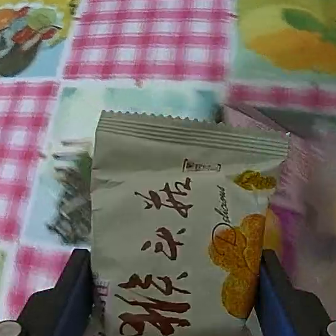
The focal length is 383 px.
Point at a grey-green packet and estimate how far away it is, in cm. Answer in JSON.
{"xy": [181, 254], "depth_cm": 10.5}
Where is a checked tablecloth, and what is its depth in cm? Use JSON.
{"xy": [162, 31], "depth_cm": 28.0}
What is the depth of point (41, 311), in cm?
8.2
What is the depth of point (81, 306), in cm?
9.4
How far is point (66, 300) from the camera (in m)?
0.087
